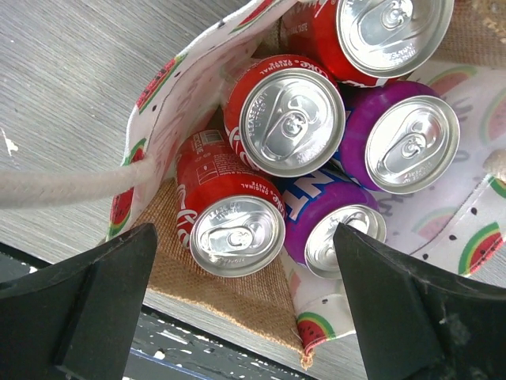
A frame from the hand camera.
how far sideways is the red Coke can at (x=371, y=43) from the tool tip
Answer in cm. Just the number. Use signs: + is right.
5.8

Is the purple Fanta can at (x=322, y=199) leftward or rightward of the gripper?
right

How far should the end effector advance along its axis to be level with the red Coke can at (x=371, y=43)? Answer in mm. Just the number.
61

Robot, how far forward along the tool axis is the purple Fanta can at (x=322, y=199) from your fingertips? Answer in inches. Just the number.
1.2

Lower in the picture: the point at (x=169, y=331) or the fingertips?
the point at (x=169, y=331)

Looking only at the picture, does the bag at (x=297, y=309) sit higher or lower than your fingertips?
lower

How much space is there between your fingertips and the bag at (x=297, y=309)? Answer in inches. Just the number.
3.4

